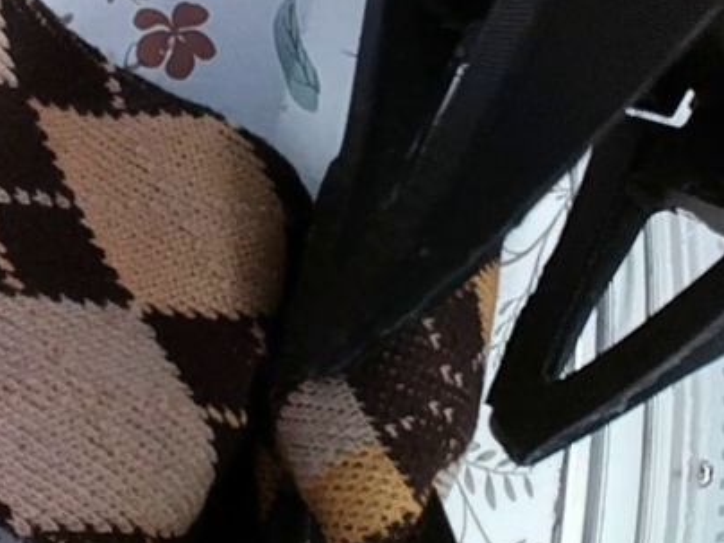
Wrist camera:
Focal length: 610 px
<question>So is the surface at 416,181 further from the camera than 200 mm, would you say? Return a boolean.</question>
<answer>false</answer>
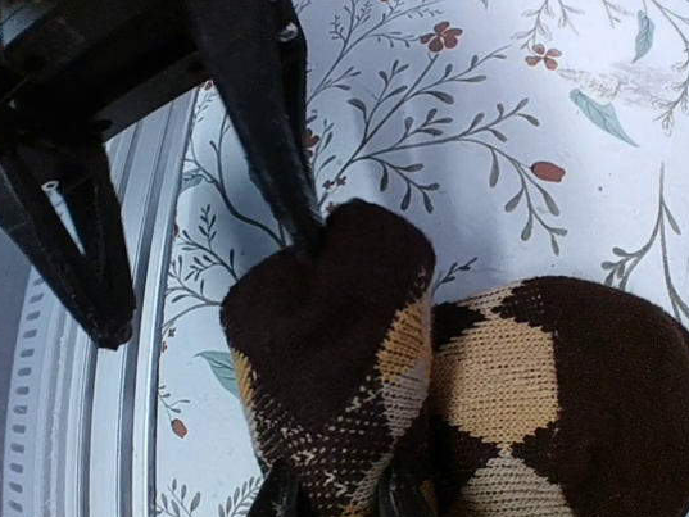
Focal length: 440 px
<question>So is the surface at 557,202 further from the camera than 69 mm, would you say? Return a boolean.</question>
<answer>true</answer>
